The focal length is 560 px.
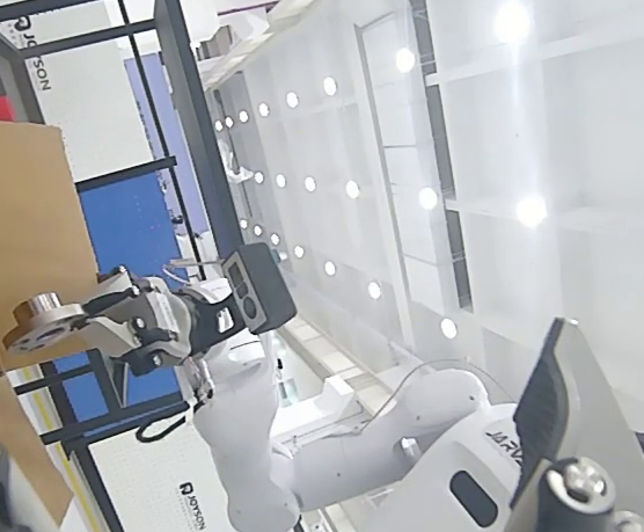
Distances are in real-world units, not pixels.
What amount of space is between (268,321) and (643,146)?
3698 mm

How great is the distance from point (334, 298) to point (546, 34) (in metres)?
4.129

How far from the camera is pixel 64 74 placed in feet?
9.182

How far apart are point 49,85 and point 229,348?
278.5cm

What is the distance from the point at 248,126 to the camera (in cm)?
760.3

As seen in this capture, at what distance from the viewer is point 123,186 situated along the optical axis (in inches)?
117.23

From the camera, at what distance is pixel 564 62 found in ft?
12.460

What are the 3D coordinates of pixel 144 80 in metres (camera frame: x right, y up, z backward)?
(-0.932, 0.972, -2.899)

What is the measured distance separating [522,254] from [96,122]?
3.309 metres

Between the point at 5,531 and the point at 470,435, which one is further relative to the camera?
the point at 470,435

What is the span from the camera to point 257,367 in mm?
606

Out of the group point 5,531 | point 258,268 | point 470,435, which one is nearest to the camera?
point 5,531

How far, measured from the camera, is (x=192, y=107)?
1.124 metres

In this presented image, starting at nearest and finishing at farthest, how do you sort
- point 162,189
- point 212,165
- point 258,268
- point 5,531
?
point 5,531 < point 258,268 < point 212,165 < point 162,189

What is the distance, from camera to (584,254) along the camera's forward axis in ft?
13.213

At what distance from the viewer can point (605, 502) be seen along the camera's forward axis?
76mm

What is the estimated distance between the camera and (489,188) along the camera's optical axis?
15.624 ft

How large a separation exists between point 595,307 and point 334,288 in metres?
3.675

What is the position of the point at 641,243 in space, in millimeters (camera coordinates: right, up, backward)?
(2020, 138, -3633)

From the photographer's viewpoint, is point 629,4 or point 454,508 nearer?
point 454,508

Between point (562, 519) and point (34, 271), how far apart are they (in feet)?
1.672

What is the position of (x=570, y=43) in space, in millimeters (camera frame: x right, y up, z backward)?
(1586, 1420, -3707)

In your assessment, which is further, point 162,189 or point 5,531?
point 162,189
